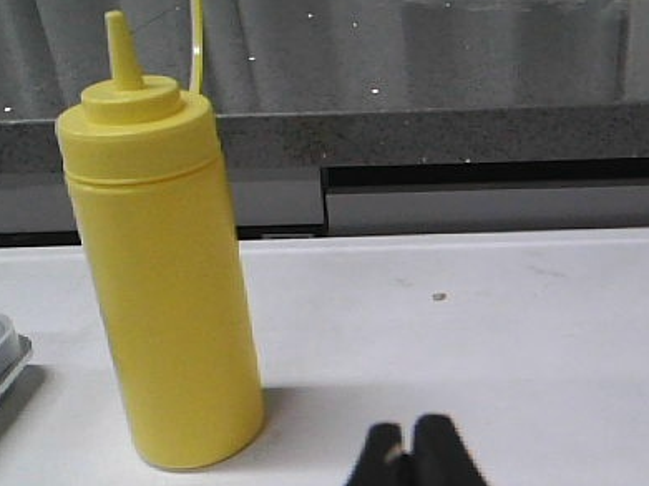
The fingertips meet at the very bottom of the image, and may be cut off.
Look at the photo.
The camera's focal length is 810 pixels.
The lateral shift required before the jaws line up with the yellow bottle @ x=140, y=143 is 101 mm to the left.
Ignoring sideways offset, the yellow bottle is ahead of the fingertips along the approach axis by 198 mm.
